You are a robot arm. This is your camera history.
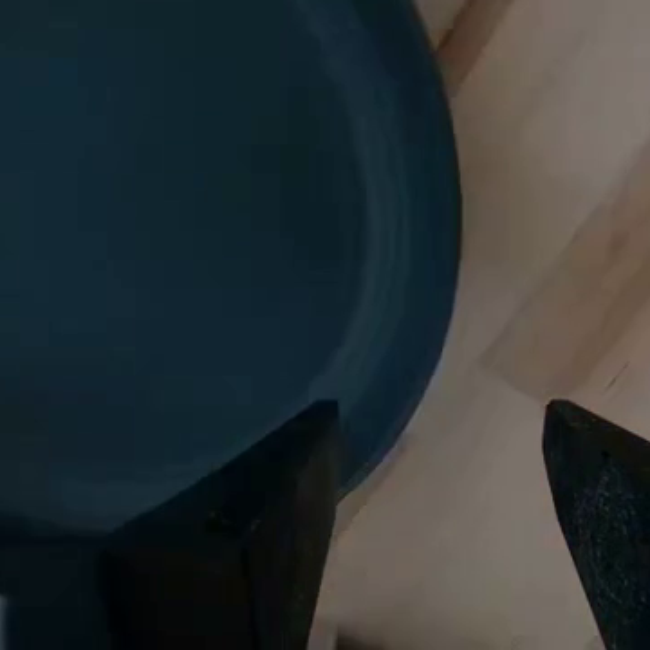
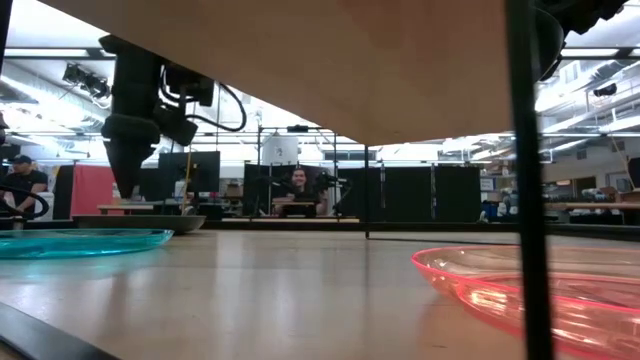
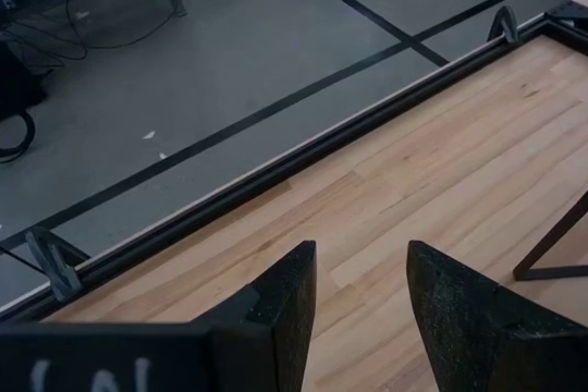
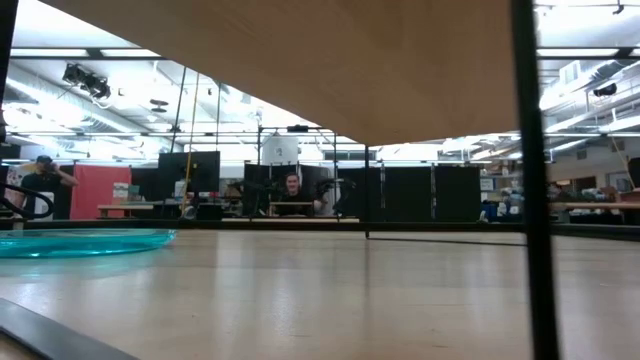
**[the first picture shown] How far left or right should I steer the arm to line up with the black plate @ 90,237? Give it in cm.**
Just about 9.4 centimeters to the left.

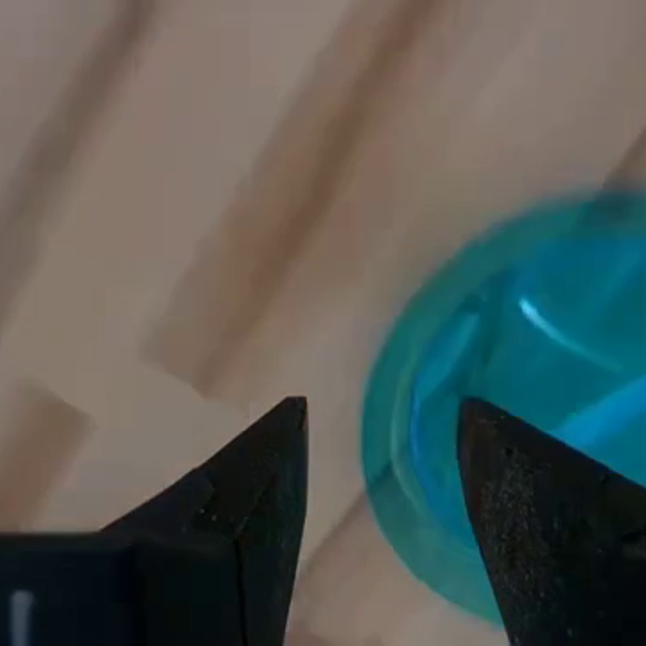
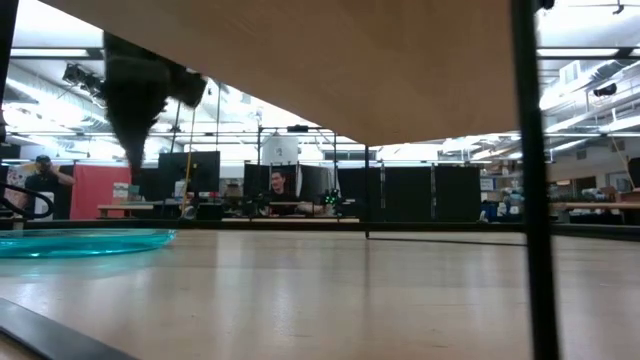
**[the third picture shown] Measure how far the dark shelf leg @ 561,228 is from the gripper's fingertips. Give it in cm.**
The dark shelf leg @ 561,228 is 22.6 centimeters away.

